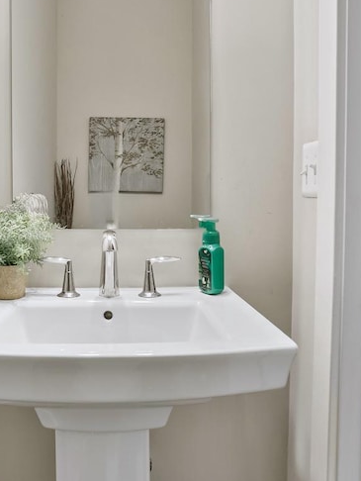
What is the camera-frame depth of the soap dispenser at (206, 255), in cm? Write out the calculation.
Edge pixels: (206, 215), (213, 295)
Real size across the view ≈ 19.0 cm
Size in pixels = √((213 - 206)² + (295 - 215)²) = 80 px
Focal length ≈ 540 px
Depth = focal length × real size / size in pixels = 540 × 19.0 / 80 = 128.2 cm
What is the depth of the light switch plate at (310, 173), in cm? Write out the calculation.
Edge pixels: (309, 142), (309, 197)
Real size across the view ≈ 12.5 cm
Size in pixels = 197 - 142 = 55 px
Depth = focal length × real size / size in pixels = 540 × 12.5 / 55 = 122.7 cm
